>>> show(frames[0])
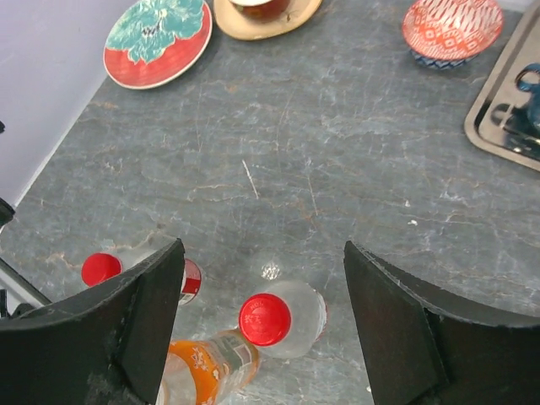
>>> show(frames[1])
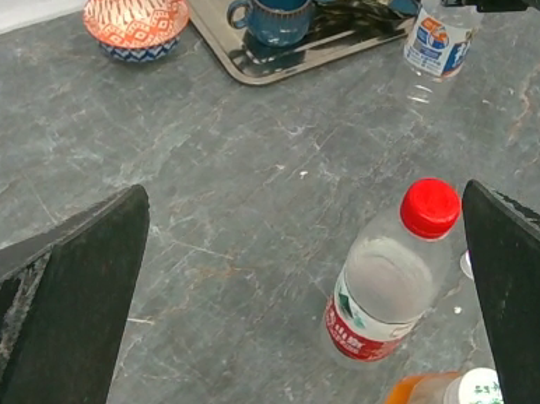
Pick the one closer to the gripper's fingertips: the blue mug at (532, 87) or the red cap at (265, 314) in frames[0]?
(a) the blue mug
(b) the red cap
(b)
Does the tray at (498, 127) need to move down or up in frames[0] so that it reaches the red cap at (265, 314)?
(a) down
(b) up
(a)
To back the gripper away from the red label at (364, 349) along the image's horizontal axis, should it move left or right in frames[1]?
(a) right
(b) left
(b)
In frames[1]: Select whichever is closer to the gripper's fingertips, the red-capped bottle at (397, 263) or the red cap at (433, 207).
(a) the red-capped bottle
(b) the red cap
(b)
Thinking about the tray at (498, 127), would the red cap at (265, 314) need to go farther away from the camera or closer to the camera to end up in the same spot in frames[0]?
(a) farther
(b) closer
(a)
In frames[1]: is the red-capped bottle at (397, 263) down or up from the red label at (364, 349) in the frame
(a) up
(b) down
(a)
